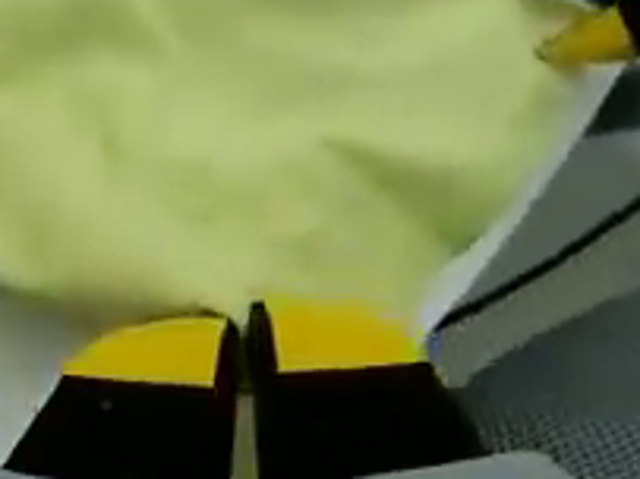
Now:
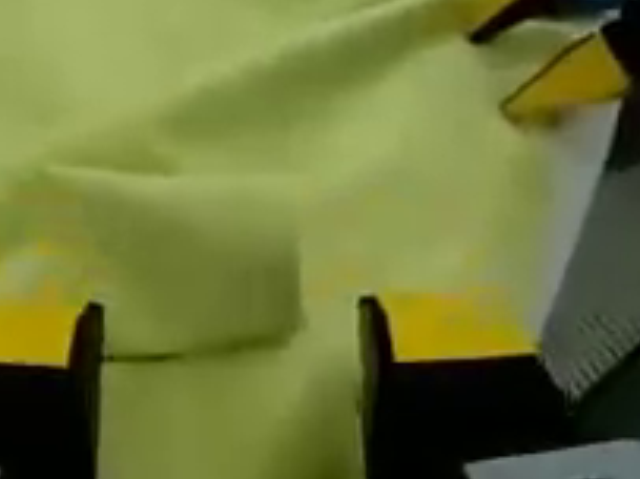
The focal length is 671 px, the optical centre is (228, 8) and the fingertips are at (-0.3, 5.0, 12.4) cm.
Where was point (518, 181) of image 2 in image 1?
[534, 102]
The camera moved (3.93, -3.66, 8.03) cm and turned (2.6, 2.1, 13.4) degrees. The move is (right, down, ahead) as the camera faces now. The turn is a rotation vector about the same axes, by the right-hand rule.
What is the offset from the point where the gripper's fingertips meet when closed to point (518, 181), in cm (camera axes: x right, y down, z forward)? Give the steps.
Match in image 1: (534, 102)
Lens distortion: too large to triangulate
Depth ~ 20.4 cm
Right of the camera ~ 9.7 cm
Down from the camera ~ 5.8 cm
Offset = (right, down, depth) - fingertips = (9.7, 5.8, 20.4) - (-0.3, 5.0, 12.4) = (10.0, 0.8, 8.0) cm
If I closed now, would that point be between the fingertips? no
